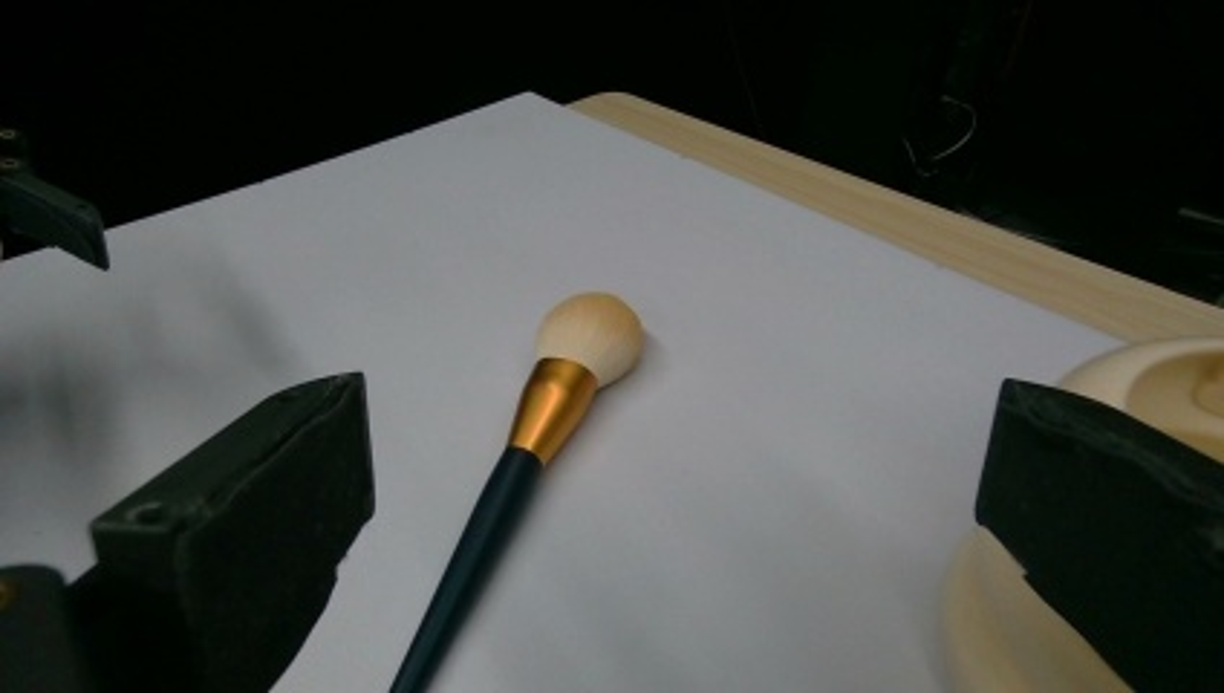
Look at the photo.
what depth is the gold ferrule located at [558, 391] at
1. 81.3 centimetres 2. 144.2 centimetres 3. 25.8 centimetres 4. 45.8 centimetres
3
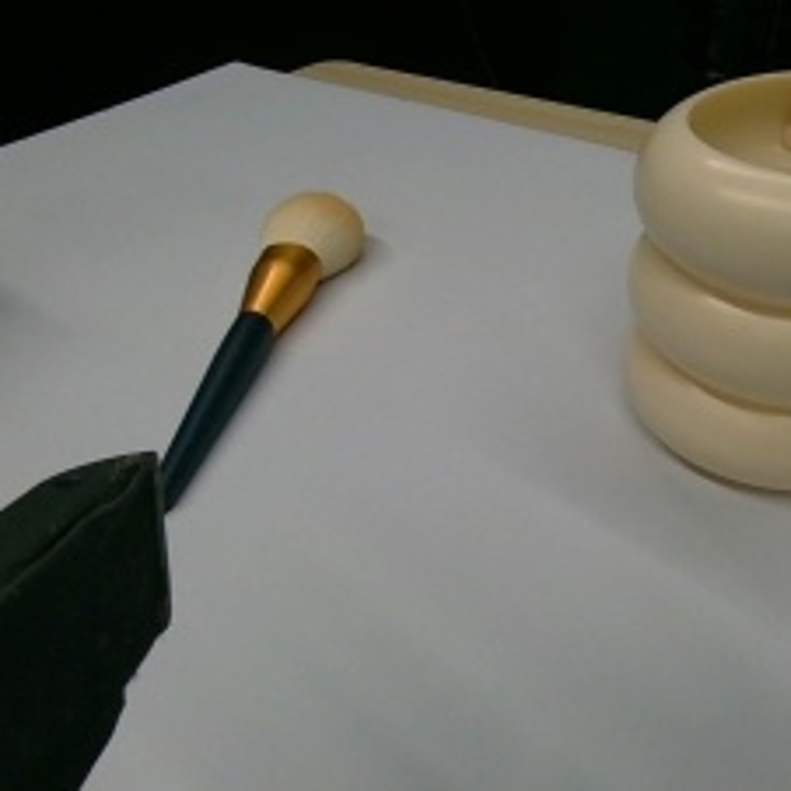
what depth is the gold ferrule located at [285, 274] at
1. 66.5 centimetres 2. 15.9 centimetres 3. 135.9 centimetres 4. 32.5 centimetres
4
